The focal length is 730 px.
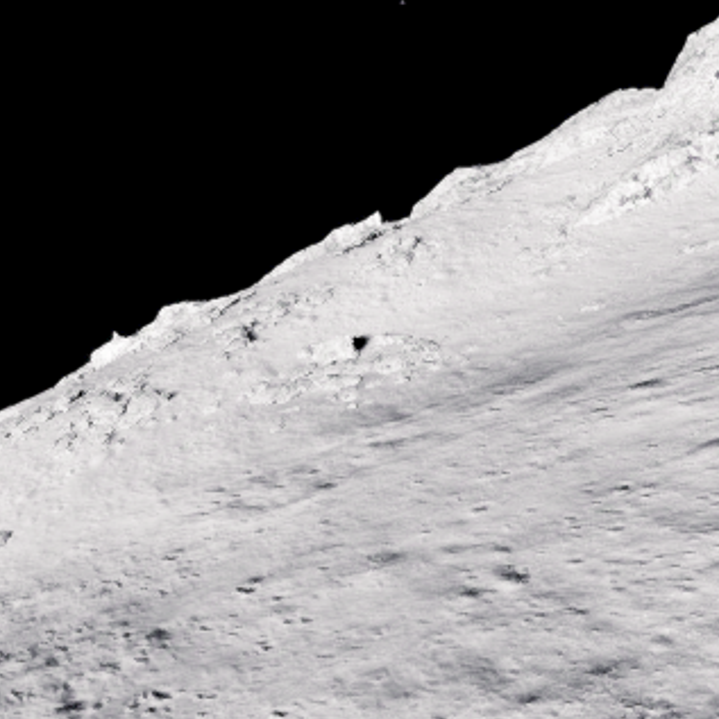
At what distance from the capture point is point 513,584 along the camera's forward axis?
1449 cm

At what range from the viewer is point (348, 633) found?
15.1 m

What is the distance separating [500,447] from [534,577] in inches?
312

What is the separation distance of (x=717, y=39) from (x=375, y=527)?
5746 centimetres

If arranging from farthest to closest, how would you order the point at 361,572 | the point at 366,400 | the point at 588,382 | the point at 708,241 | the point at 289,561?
the point at 708,241 → the point at 366,400 → the point at 588,382 → the point at 289,561 → the point at 361,572

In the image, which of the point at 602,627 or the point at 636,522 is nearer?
the point at 602,627

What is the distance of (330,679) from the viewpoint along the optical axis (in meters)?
13.7

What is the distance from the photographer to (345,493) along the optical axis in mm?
24047

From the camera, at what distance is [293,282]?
54.4 m

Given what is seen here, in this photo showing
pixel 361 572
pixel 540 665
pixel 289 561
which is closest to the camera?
pixel 540 665

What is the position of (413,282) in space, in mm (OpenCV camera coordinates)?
(3563, -4509, 47221)

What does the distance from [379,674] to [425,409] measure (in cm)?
1773

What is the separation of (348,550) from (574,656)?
864cm

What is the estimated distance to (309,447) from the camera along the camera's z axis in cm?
3146

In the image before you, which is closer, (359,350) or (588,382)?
(588,382)

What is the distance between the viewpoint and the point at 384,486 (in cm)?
2310

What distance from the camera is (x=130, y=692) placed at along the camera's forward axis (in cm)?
1628

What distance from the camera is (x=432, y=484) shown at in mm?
21485

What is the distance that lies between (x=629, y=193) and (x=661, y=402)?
94.7 feet

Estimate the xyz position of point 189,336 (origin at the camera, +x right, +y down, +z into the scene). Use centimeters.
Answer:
(-1175, -116, 5259)

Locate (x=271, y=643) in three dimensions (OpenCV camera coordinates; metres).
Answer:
(-2.03, 6.57, 16.01)

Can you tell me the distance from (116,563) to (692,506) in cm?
2098

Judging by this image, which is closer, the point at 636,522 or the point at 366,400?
the point at 636,522
